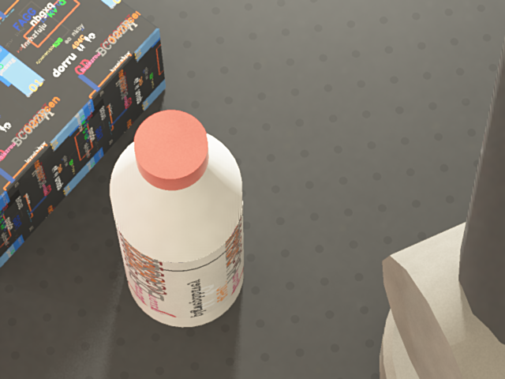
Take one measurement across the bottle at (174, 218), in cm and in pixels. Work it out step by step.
Physical size ≈ 5.5 cm
Endpoints: (116, 223), (242, 213)
Size in pixels = √((242 - 116)² + (223 - 213)²) = 126 px
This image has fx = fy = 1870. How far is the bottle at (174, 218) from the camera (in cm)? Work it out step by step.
Depth = focal length × physical size / size in pixels = 1870 × 5.5 / 126 = 81.6 cm
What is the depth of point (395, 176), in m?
0.918
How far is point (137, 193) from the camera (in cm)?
77.4
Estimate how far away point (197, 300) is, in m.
0.855
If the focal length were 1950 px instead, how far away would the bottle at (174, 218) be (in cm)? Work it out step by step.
Depth = focal length × physical size / size in pixels = 1950 × 5.5 / 126 = 85.1 cm
